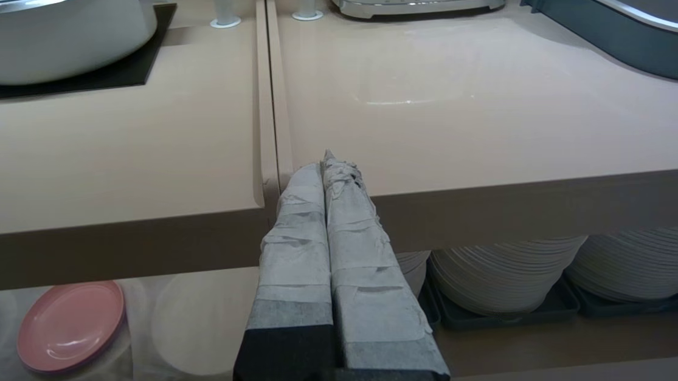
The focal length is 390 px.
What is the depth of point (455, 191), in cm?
34.3
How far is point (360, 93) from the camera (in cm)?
47.5
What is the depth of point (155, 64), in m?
0.575
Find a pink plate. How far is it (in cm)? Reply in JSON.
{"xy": [69, 325], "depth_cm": 70.6}
